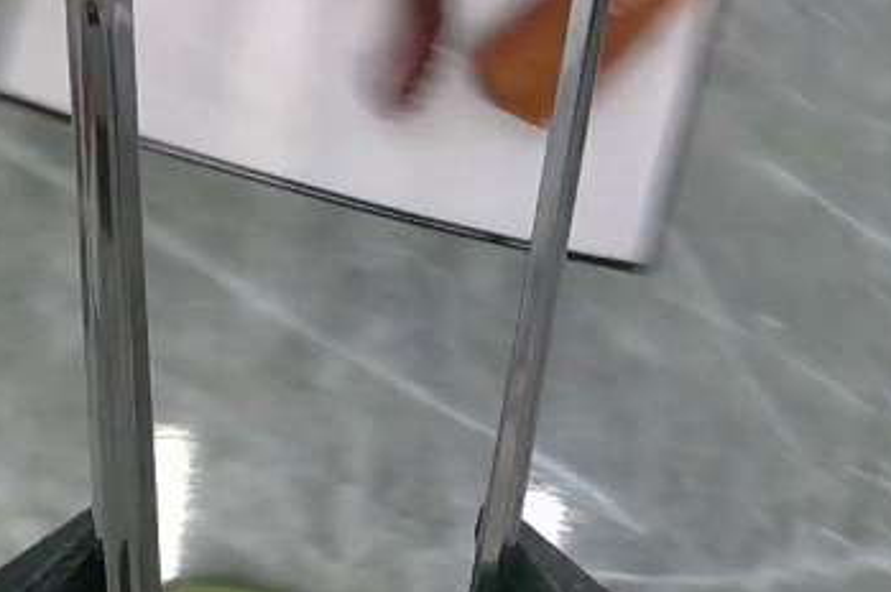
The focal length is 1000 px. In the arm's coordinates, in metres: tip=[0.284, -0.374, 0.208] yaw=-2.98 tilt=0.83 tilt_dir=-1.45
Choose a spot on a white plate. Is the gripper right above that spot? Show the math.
White plate: at (259, 44)
Going straight down, the gripper lands at: (314, 428)
Error right in the image ~ -0.019 m
Error up in the image ~ 0.123 m
Image right, in the arm's axes = (cos(yaw), sin(yaw)) = (cos(-2.98), sin(-2.98)) = (-0.987, -0.161)
Image up, in the arm's axes = (-sin(yaw), cos(yaw)) = (0.161, -0.987)
Move = error right * image right + error up * image up = -0.019 * (-0.987, -0.161) + 0.123 * (0.161, -0.987) = (0.039, -0.118) m
New position = tip + move = (0.284, -0.374) + (0.039, -0.118) = (0.323, -0.492) m
Length of the move = sqrt(0.039**2 + (-0.118)**2) = 0.124 m
Lined up (within 0.02 m)? 0.124 >= 0.02, so no
